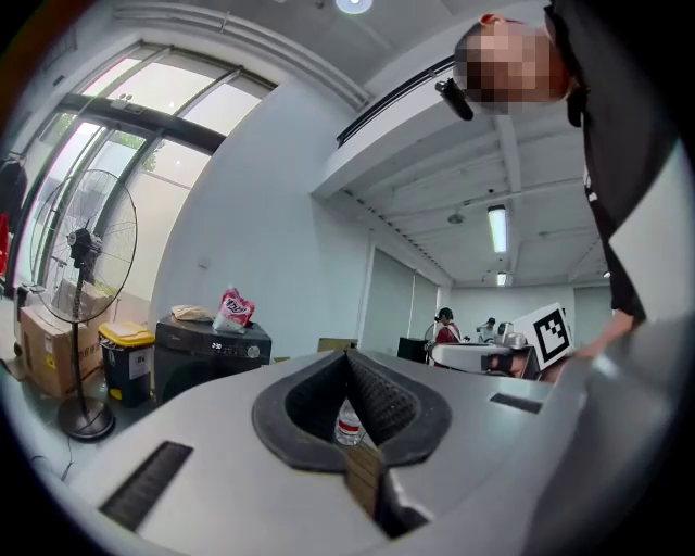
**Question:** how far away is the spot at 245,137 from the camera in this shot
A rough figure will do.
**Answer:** 134 centimetres from the camera.

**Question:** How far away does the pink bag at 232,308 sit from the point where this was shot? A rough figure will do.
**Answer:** Approximately 79 centimetres.

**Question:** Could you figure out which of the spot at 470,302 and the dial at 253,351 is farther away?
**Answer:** I think the spot at 470,302.

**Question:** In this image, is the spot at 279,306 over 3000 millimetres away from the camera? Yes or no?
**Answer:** no

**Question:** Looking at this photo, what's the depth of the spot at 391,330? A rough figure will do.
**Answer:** 306 centimetres.

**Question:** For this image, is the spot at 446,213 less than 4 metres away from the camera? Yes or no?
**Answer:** yes

